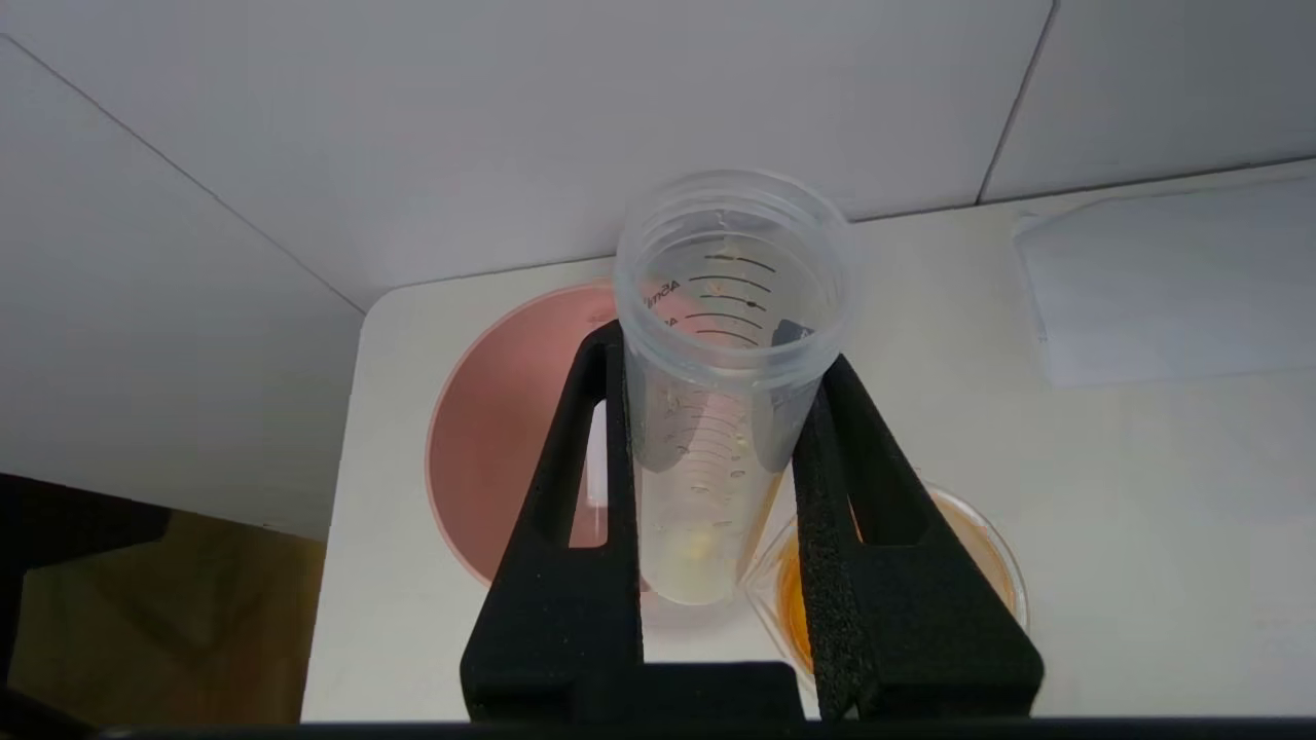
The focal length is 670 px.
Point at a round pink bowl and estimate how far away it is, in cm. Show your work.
Pixel: (500, 394)
Opposite edges: (443, 536), (558, 291)
Size in pixels = sqrt((558 - 443)**2 + (536 - 291)**2) = 271 px
Real size ~ 12.4 cm
Depth = focal length * real size / size in pixels = 670 * 12.4 / 271 = 30.7 cm
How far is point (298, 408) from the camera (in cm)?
58.0
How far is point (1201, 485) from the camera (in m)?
0.30
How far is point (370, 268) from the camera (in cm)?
41.2
